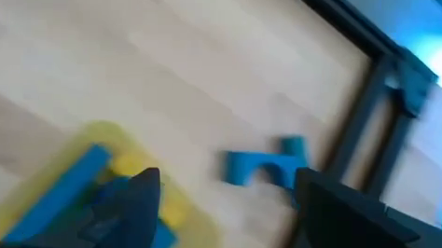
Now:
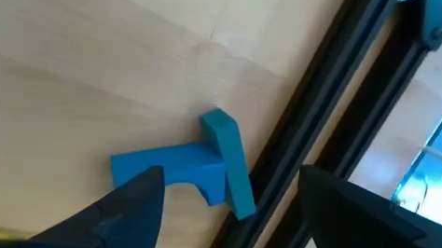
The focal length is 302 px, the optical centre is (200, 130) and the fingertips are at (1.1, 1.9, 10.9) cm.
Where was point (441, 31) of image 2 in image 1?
[418, 106]
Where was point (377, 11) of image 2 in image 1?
[376, 91]
